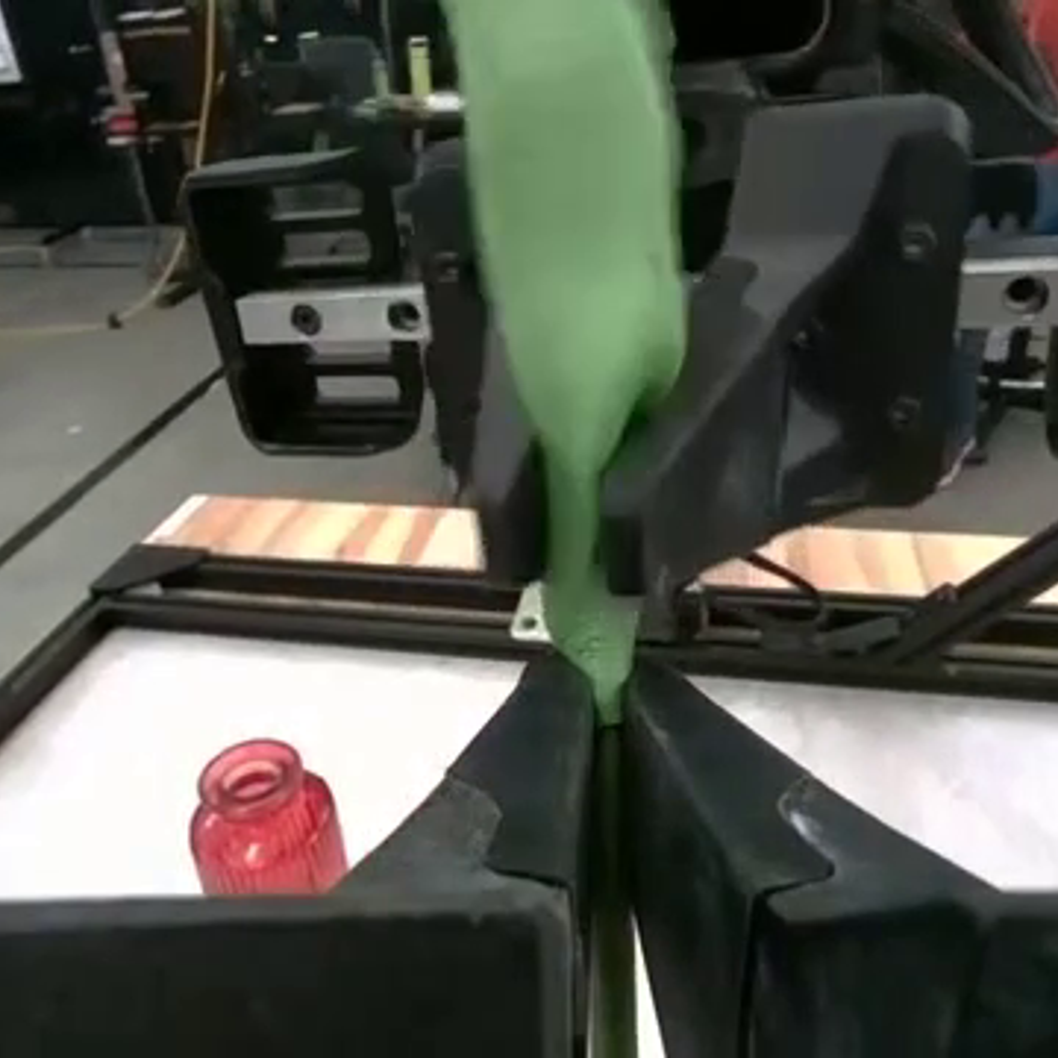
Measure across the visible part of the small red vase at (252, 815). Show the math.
True span ≈ 4.9 cm
Edge pixels: (195, 815), (339, 815)
Span in pixels = 339 − 195 = 144 px
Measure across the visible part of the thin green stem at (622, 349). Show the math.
True span ≈ 2.1 cm
Edge pixels: (505, 365), (686, 341)
Span in pixels = √((686 − 505)² + (365 − 341)²) = 183 px
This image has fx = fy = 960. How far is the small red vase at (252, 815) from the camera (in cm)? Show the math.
Distance = focal length × true span ÷ span in pixels = 960 × 4.9 ÷ 144 = 32.7 cm
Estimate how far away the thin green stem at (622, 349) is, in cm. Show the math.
Distance = focal length × true span ÷ span in pixels = 960 × 2.1 ÷ 183 = 11.0 cm
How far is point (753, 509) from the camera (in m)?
0.128
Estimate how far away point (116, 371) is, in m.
3.451
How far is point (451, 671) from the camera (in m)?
0.577
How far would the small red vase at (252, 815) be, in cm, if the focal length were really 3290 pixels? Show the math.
Distance = focal length × true span ÷ span in pixels = 3290 × 4.9 ÷ 144 = 112.0 cm
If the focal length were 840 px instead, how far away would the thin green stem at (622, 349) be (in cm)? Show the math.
Distance = focal length × true span ÷ span in pixels = 840 × 2.1 ÷ 183 = 9.6 cm
